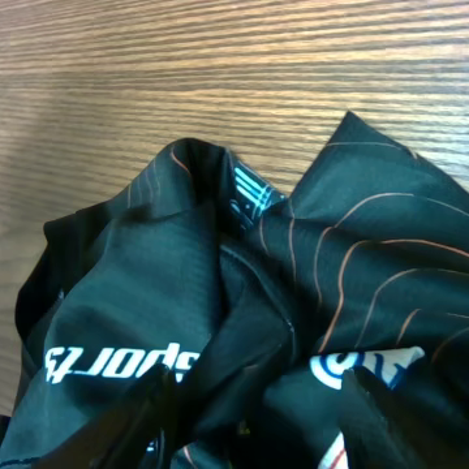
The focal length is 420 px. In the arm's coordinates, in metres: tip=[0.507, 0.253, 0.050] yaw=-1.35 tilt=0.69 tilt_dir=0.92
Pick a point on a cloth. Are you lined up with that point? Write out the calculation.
Cloth: pixel (340, 326)
Spot straight below the gripper: (292, 369)
Gap right in the picture ~ 0.008 m
Gap up in the picture ~ 0.011 m
Picture right, in the arm's axes = (cos(yaw), sin(yaw)) = (cos(-1.35), sin(-1.35)) = (0.219, -0.976)
Picture up, in the arm's axes = (-sin(yaw), cos(yaw)) = (0.976, 0.219)
Move = gap right * picture right + gap up * picture up = 0.008 * (0.219, -0.976) + 0.011 * (0.976, 0.219) = (0.012, -0.005) m
Target = tip + move = (0.507, 0.253) + (0.012, -0.005) = (0.519, 0.248) m
Length of the move = sqrt(0.012**2 + (-0.005)**2) = 0.013 m
Lined up (within 0.02 m)? 0.013 < 0.02, so yes
